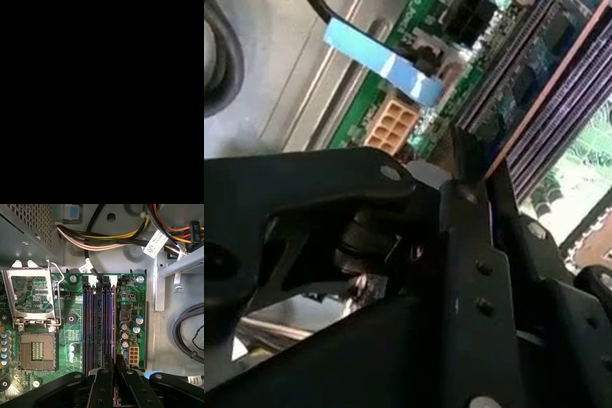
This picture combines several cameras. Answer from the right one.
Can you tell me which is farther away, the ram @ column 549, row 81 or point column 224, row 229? ram @ column 549, row 81
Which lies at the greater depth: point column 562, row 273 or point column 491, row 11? point column 491, row 11
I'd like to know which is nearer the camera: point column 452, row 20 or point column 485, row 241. point column 485, row 241
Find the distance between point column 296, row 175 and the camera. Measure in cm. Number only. 9.6
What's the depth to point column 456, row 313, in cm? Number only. 7.8
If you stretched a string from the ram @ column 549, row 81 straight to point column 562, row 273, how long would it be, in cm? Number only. 6.7
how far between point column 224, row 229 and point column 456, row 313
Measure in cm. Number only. 3.6
